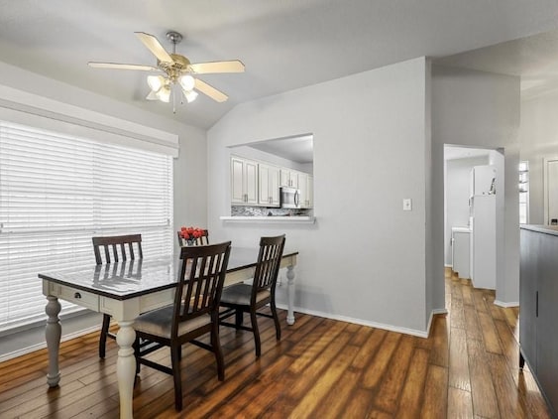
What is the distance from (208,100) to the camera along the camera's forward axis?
12.3 ft

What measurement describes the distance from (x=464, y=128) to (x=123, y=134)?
3852 millimetres

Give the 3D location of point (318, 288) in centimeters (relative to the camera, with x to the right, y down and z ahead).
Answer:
(44, 88, 344)

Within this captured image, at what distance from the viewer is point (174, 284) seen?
1817 mm

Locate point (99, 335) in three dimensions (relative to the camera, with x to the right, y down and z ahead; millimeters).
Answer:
(-1712, 1194, 2873)

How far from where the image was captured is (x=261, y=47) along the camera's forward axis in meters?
2.73

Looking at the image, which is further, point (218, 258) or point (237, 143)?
point (237, 143)

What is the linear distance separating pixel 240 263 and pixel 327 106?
200cm

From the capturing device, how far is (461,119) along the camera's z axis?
3689 millimetres

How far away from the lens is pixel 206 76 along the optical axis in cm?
328

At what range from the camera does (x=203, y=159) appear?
4.27 m

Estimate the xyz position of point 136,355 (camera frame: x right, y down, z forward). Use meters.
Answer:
(-0.96, 0.98, 2.02)

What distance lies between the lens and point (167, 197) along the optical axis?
3.81m

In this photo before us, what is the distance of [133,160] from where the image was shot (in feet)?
11.2

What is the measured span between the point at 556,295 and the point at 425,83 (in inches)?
82.2

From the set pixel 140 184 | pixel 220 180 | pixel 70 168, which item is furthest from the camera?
pixel 220 180

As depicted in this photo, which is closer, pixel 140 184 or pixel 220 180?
pixel 140 184

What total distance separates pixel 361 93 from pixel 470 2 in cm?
115

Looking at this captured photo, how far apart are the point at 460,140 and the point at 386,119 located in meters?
1.21

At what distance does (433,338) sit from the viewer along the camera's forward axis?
2.85 meters

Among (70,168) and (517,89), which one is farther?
(517,89)

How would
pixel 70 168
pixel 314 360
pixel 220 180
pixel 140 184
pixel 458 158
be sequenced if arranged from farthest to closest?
pixel 458 158 → pixel 220 180 → pixel 140 184 → pixel 70 168 → pixel 314 360

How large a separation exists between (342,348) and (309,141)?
355 cm
